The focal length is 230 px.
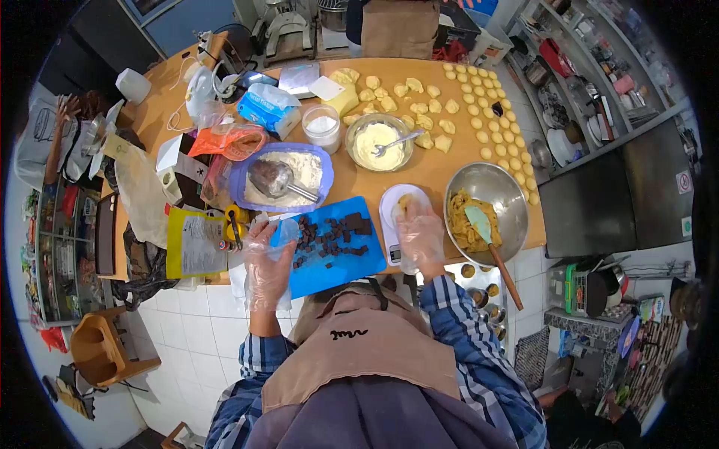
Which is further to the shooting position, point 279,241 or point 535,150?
point 535,150

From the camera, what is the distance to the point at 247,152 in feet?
1.514

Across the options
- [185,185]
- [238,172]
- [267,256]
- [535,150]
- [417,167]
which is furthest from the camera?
[535,150]

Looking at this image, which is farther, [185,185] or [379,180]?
[379,180]

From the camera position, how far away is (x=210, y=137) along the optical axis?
1.299ft

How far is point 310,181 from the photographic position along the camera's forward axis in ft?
1.758

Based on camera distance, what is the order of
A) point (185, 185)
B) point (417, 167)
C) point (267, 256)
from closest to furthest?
1. point (267, 256)
2. point (185, 185)
3. point (417, 167)

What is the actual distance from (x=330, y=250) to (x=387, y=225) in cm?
15.2

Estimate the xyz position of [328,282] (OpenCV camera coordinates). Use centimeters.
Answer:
(-7.6, 13.9, 55.4)

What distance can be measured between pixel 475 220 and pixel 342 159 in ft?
1.295

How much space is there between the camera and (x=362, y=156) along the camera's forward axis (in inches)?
22.96

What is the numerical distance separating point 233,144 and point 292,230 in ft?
0.874

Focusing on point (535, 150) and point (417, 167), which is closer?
point (417, 167)

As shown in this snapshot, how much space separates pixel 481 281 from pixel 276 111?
3.098 ft

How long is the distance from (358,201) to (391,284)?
0.798 meters

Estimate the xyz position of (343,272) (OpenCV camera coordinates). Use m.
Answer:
(-0.040, 0.113, 0.558)

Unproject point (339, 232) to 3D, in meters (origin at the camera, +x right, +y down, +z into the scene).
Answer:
(-0.051, 0.016, 0.571)

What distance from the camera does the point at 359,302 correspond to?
46.6 cm

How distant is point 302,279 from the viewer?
21.39 inches

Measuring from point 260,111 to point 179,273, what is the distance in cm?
46.5

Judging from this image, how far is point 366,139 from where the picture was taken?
0.591 m

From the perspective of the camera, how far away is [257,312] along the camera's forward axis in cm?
31.1

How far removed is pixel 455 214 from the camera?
583 mm
